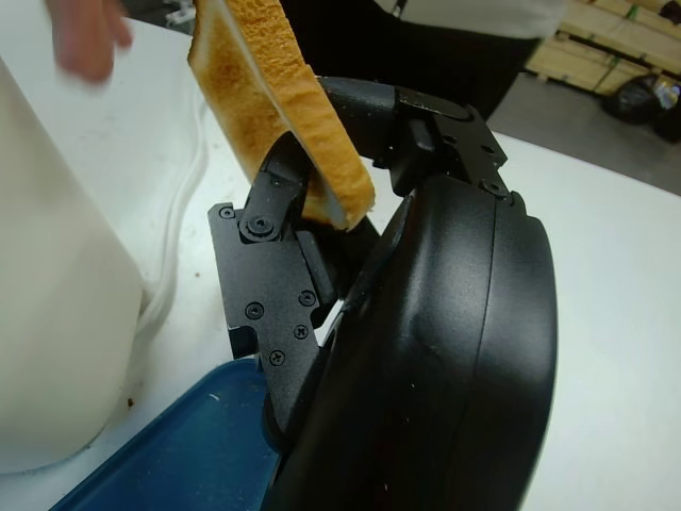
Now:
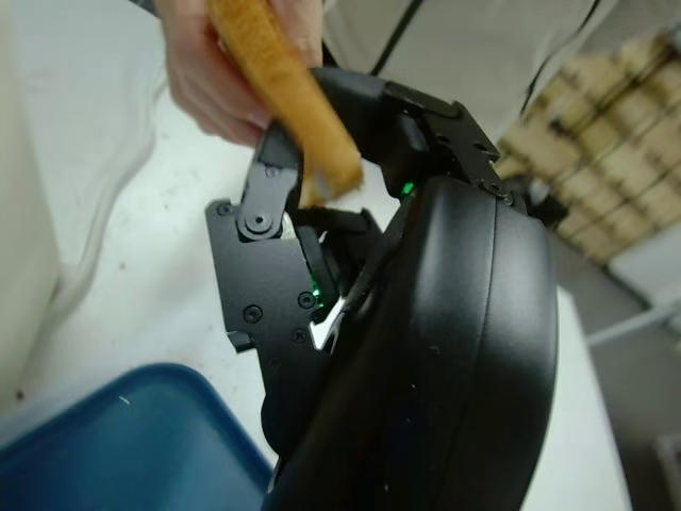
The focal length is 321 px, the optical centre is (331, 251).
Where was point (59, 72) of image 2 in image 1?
[118, 114]
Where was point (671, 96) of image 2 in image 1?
out of view
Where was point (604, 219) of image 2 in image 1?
out of view
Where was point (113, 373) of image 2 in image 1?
[202, 372]
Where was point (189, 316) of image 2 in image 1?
hidden
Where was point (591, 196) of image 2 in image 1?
out of view
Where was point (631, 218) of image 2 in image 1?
out of view
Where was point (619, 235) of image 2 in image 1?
out of view
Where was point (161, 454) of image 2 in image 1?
[252, 444]
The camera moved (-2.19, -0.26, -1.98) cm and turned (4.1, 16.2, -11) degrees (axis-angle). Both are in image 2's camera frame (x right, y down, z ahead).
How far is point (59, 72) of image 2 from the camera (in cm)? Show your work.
Match in image 1: (118, 114)
Lens distortion: too large to triangulate
Estimated depth ≈ 28.4 cm
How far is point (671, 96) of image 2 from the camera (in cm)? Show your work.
Match in image 1: out of view, so can't triangulate
Estimated depth ≈ 232.6 cm
